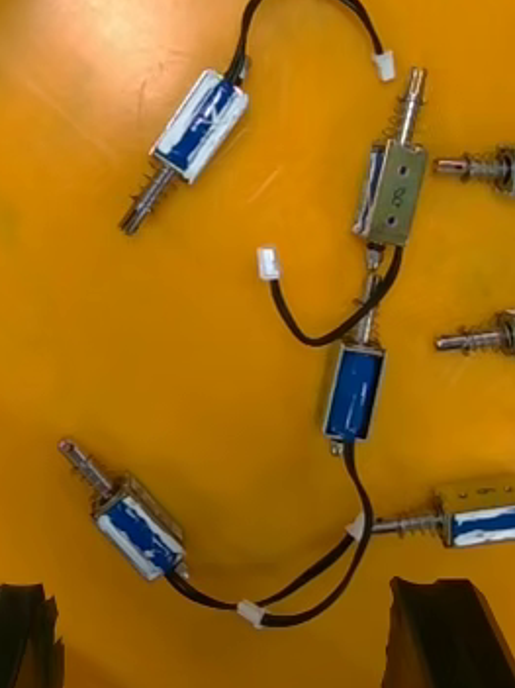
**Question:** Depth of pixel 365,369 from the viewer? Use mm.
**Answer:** 240 millimeters

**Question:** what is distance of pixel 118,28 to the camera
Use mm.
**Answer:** 215 millimeters

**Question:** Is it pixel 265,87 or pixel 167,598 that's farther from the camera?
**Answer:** pixel 167,598

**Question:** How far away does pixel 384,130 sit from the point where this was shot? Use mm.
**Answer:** 234 millimeters

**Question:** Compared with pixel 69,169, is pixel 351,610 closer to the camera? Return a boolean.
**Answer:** false

